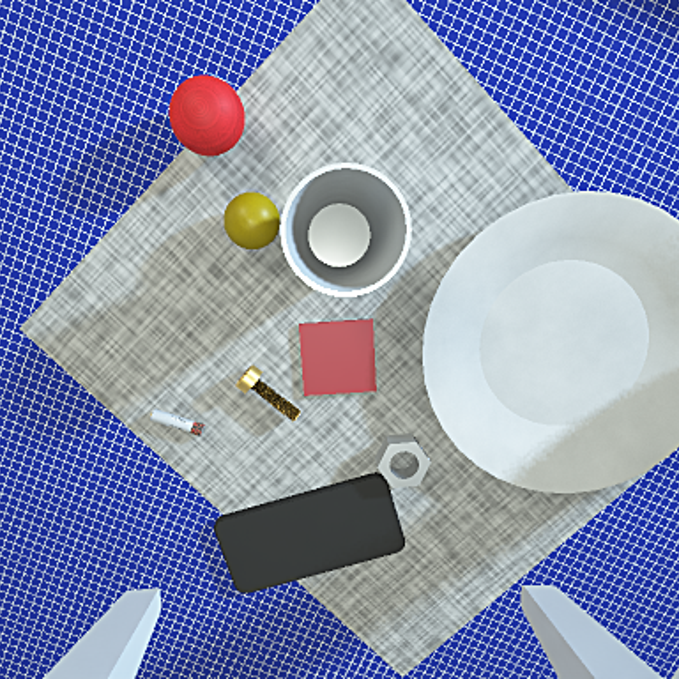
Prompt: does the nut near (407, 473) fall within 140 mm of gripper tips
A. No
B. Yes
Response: A

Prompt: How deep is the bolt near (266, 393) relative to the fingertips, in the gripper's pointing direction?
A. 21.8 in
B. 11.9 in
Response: B

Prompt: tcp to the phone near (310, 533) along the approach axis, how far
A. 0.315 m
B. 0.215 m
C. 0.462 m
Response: A

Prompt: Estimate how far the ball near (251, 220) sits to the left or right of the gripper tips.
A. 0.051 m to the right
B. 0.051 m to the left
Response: B

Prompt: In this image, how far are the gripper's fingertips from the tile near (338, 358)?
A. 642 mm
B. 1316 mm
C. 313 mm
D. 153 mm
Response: C

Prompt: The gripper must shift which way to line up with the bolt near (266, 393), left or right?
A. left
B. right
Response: A

